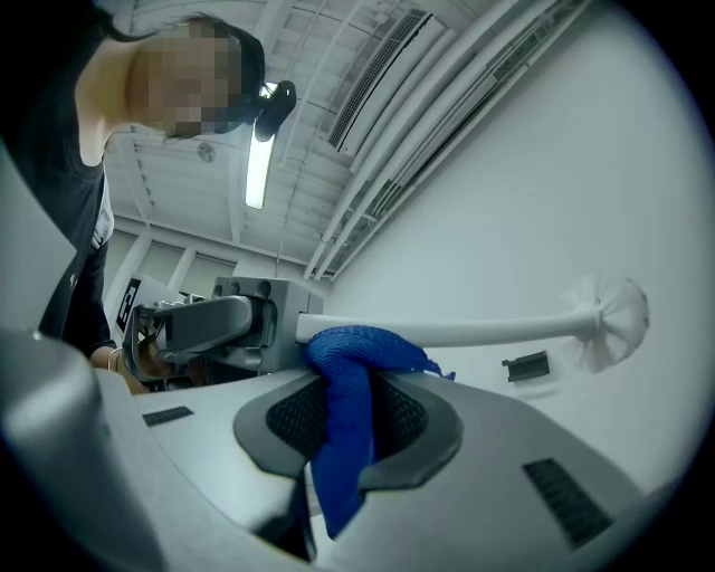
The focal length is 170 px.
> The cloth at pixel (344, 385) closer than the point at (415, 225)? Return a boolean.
true
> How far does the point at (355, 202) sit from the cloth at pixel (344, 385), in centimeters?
about 185.4 cm
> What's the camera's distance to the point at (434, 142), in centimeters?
about 102.4 cm
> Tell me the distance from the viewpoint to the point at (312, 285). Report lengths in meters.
about 2.619 m
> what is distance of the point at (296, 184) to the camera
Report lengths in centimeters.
about 160.7 cm
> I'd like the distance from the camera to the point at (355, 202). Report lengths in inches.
about 67.2 in
